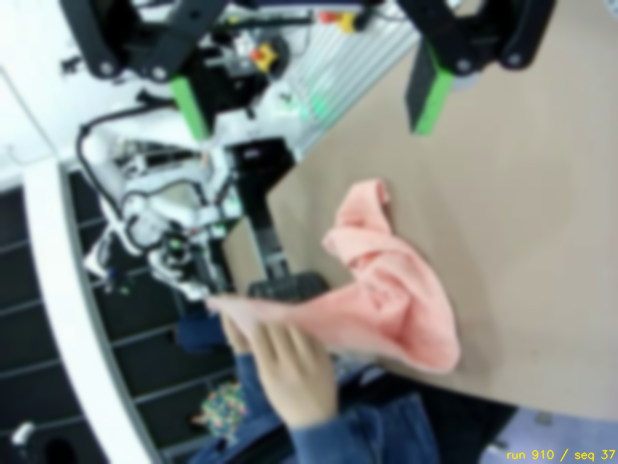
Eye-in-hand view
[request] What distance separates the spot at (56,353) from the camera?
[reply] About 3.30 metres.
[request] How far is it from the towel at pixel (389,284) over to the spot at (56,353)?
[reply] About 4.46 metres.
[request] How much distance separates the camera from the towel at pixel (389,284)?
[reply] About 0.63 metres.
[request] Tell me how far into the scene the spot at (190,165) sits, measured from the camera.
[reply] About 3.12 metres.
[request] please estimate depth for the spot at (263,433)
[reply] About 0.67 metres.
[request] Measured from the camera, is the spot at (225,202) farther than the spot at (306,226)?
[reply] Yes.
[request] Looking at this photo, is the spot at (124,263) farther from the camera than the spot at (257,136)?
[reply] Yes.
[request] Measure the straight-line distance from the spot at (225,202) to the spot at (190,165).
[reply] About 1.20 metres.
